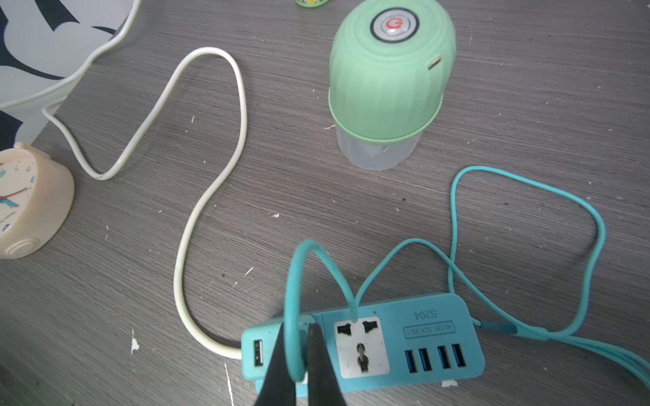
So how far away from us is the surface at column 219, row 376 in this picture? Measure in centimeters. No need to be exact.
Roughly 20cm.
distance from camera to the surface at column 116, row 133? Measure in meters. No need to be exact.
Roughly 0.31m.
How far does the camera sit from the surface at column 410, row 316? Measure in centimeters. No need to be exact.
Roughly 16cm.
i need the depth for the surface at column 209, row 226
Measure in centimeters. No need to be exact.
Roughly 24cm.
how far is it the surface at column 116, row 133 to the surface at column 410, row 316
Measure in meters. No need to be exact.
Roughly 0.41m.
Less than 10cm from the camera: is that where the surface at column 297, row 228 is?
No.
